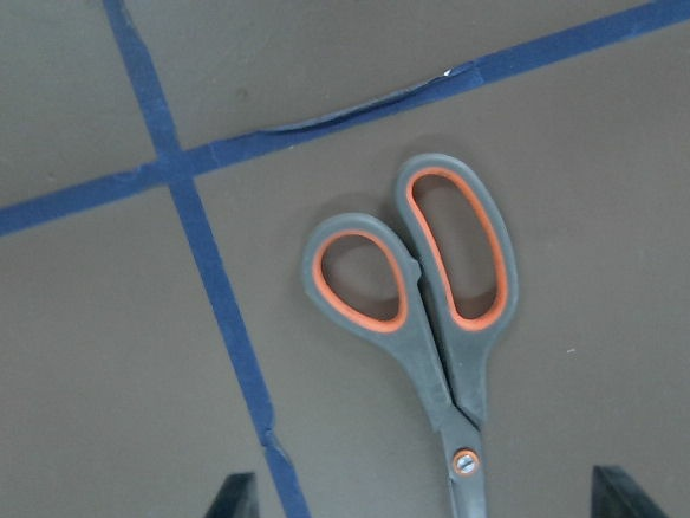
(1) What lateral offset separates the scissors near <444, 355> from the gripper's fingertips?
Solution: Close to 0.012 m to the right.
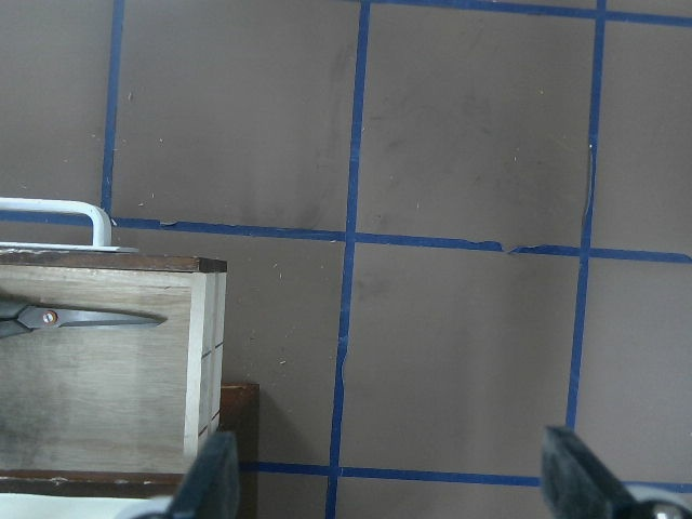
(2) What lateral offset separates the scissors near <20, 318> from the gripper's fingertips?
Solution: Close to 0.254 m to the left.
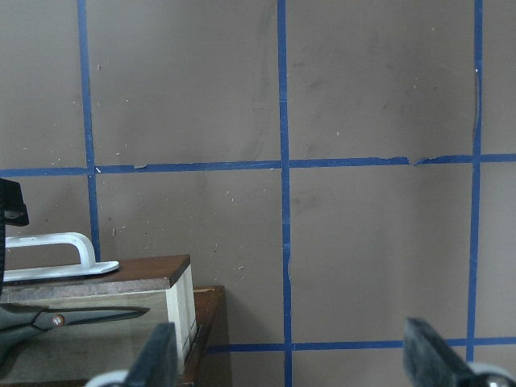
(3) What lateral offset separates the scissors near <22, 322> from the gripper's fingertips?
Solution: Close to 0.203 m to the left.
